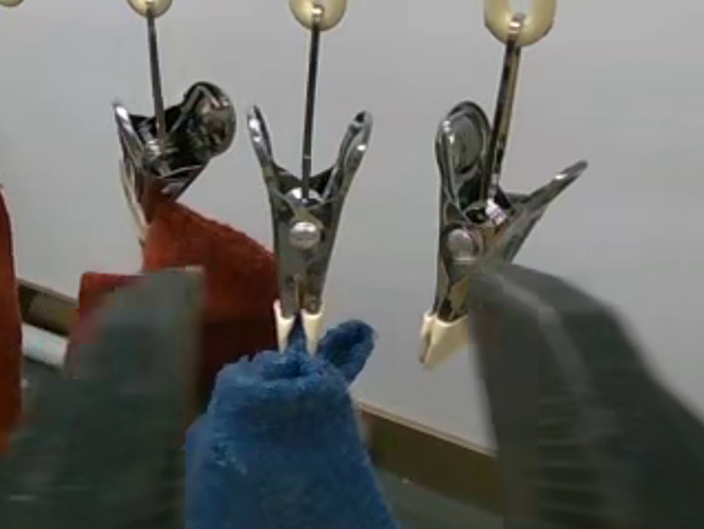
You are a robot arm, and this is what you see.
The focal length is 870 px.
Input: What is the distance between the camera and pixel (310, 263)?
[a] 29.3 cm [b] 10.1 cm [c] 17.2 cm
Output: [c] 17.2 cm
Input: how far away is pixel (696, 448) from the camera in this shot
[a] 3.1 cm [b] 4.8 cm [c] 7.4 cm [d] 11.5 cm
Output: [c] 7.4 cm
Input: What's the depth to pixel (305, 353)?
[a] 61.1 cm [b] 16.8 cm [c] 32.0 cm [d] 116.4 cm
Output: [b] 16.8 cm
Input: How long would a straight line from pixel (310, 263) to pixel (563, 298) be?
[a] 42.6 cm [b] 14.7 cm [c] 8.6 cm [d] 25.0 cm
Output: [c] 8.6 cm
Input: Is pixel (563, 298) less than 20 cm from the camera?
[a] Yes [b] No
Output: [a] Yes
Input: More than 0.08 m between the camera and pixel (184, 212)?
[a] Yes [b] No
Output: [a] Yes
